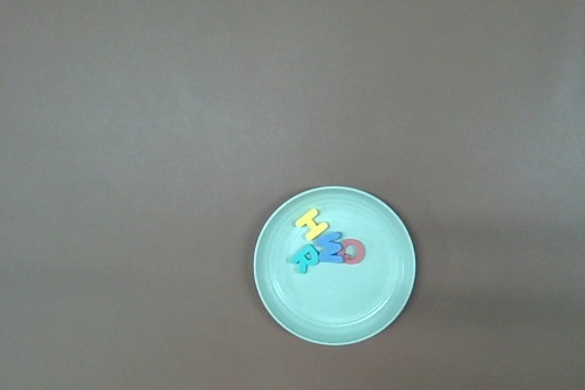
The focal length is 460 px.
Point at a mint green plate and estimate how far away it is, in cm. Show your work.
Position in the image: (337, 303)
Opposite edges: (254, 265), (414, 265)
Size in pixels = 414 - 254 = 160 px
Actual size ≈ 19.9 cm
Distance from the camera = focal length * actual size / size in pixels = 460 * 19.9 / 160 = 57.2 cm
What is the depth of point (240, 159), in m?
0.56
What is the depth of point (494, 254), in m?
0.58
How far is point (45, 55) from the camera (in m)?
0.55
